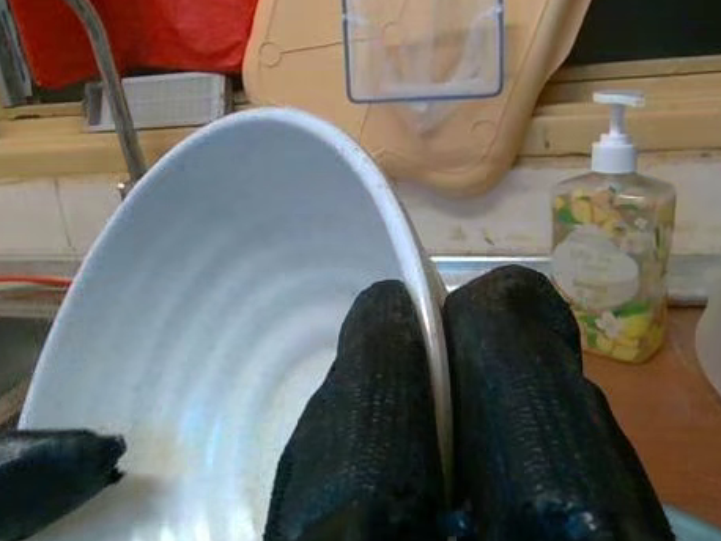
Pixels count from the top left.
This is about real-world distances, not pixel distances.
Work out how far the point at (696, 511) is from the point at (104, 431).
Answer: 0.271 m
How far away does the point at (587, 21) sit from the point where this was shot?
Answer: 0.548 m
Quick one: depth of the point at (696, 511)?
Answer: 0.304 m
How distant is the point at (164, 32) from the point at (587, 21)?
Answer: 0.412 m
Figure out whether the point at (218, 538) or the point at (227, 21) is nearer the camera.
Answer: the point at (218, 538)
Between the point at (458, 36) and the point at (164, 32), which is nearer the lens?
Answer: the point at (458, 36)
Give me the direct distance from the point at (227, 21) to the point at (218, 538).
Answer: 0.533 m
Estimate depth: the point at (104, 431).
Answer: 0.207 m
